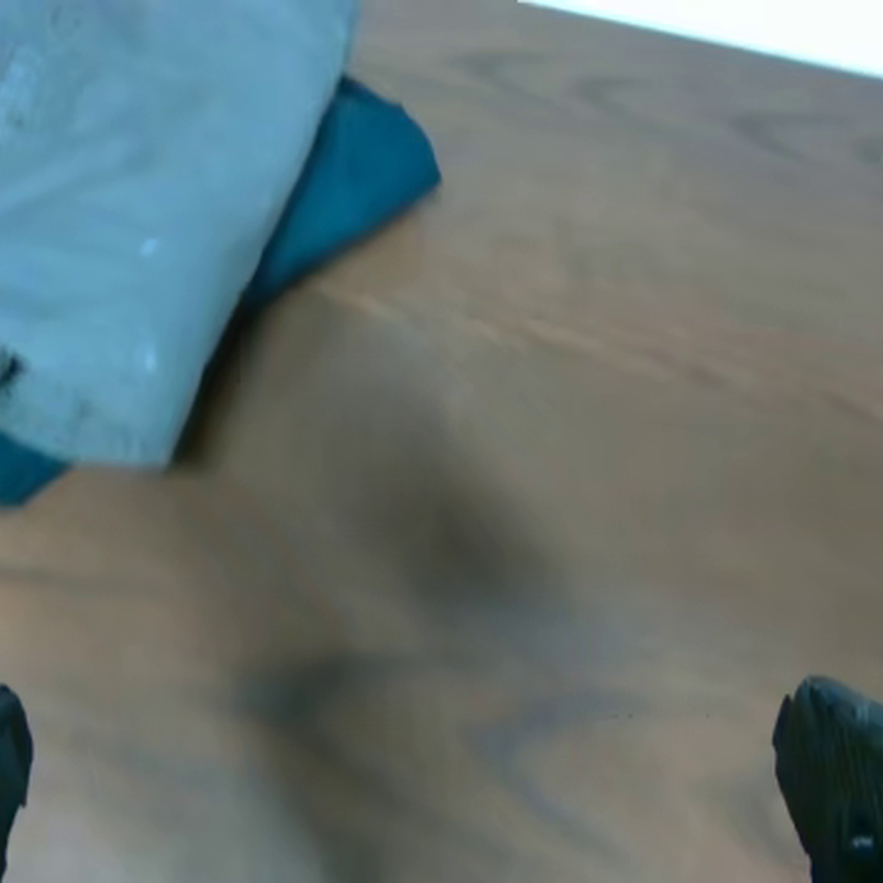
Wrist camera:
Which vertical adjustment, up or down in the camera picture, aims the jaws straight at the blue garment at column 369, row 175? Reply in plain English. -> Up from the camera's view.
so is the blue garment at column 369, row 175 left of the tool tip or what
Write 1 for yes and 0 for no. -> 1
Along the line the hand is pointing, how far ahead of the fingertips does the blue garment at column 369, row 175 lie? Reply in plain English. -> Looks like 38.3 cm.
